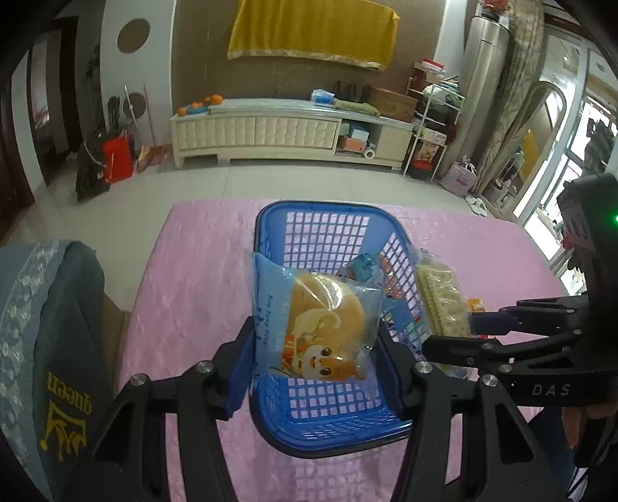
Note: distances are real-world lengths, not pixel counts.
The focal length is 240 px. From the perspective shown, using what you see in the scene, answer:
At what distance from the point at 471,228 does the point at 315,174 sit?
1140 mm

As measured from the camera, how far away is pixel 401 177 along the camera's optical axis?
1.72 metres

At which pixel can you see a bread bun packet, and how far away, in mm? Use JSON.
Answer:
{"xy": [321, 321], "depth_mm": 94}

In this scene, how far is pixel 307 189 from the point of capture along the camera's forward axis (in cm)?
136.6

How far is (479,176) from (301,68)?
1754 millimetres

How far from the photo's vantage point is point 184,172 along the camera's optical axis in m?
1.36

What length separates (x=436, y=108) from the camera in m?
1.32

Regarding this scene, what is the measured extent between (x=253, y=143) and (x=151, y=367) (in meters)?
1.50

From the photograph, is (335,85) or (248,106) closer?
(248,106)

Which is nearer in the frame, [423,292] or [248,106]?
[423,292]

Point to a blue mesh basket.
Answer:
[328, 232]

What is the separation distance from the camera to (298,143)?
147.0 centimetres

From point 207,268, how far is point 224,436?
0.833ft

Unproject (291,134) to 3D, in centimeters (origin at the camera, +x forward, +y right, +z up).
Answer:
(141.3, -13.6, 82.2)

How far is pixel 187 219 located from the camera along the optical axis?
1.386 feet

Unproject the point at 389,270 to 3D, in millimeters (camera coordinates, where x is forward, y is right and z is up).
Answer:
(291, 99, -14)

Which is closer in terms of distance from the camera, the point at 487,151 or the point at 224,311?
the point at 224,311

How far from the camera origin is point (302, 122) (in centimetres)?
135.4

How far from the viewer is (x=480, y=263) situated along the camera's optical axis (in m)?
0.46
